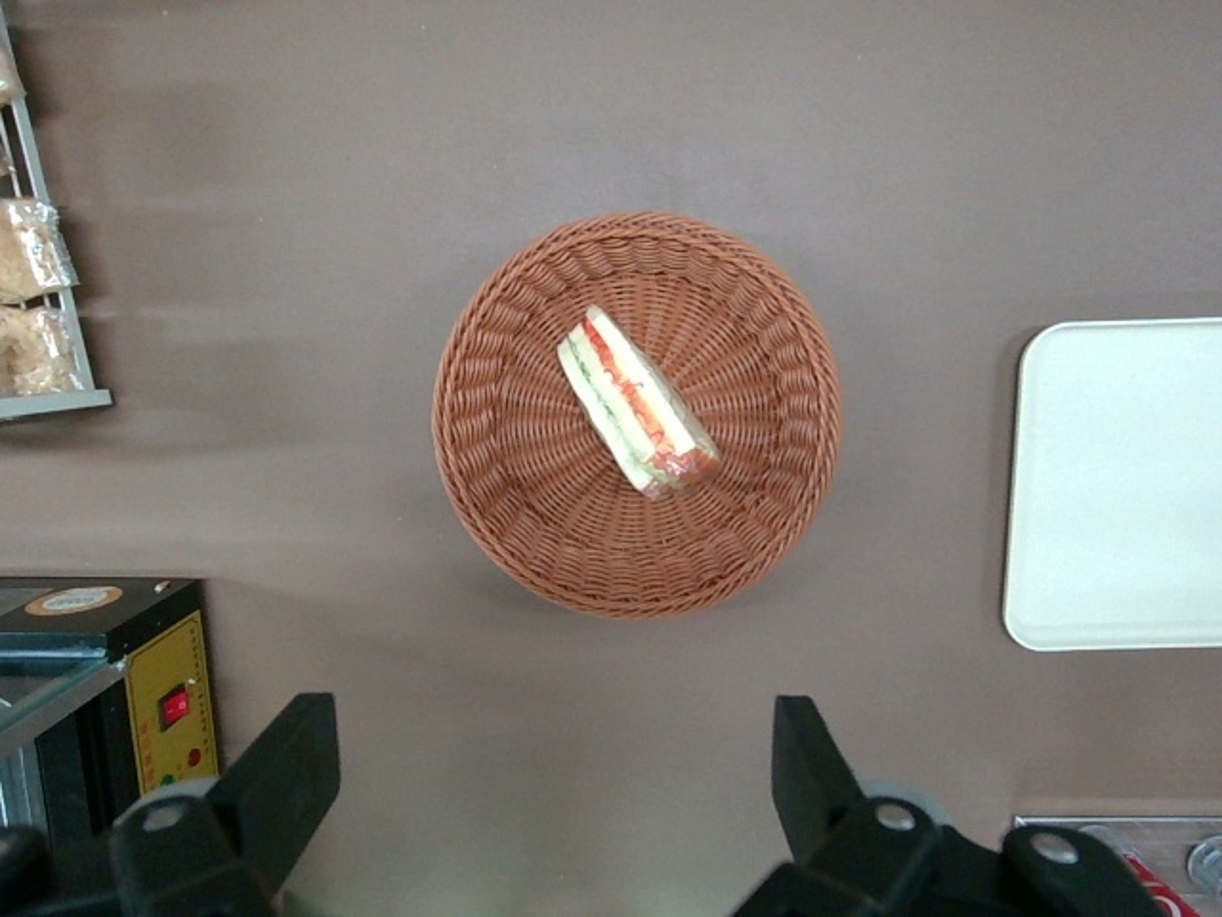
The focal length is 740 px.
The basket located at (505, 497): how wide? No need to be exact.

The breadth of the basket located at (505, 497) is about 29 cm.

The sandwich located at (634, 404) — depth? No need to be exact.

The range from the camera to the sandwich located at (634, 404) is 48 cm.

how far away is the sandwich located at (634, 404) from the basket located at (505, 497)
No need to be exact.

A string stretched from the basket located at (505, 497) to the sandwich located at (634, 404) would measure 15 cm.

